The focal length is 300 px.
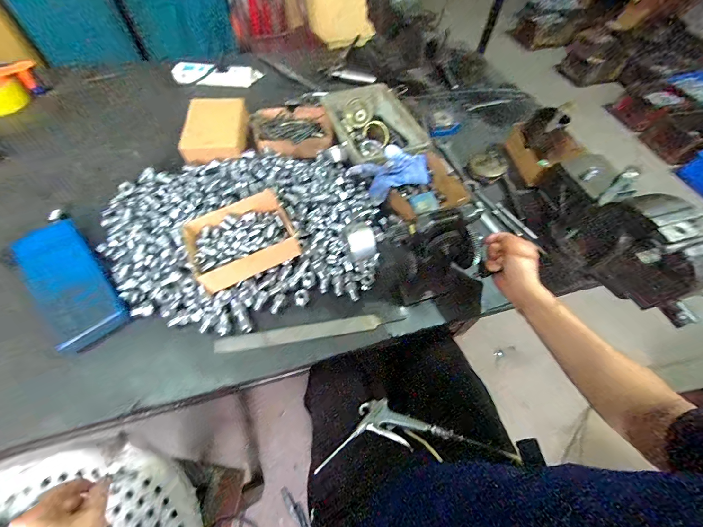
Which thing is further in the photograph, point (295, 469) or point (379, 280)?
point (295, 469)

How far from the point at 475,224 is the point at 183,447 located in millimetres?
926

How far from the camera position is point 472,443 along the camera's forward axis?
497 millimetres

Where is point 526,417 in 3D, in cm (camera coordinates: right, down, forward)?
(59.9, 52.8, 102.7)

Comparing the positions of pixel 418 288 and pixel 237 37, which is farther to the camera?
pixel 237 37

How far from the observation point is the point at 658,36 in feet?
1.351

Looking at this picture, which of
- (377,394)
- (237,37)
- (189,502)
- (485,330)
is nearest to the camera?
(189,502)

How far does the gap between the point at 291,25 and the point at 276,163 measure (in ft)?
5.268

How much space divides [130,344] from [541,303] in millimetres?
618

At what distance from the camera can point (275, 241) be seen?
48.3cm

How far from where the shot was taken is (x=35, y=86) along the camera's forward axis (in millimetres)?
754

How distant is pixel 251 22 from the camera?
1687 mm

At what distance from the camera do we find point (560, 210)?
585 mm

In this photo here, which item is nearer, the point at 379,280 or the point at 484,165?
the point at 379,280

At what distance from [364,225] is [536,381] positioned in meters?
1.030

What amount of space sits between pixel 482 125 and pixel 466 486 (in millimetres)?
844

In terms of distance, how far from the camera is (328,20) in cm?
184.1

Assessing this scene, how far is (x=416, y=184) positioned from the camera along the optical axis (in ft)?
2.082

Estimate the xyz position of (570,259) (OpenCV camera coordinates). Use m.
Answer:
(0.428, -0.008, 0.586)

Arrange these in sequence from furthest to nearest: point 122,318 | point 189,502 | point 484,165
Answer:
point 484,165 → point 122,318 → point 189,502

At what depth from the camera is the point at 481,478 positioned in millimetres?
459

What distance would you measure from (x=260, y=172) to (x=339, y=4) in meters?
1.770

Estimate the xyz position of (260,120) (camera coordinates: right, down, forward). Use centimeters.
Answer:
(-21.6, -33.8, 70.8)
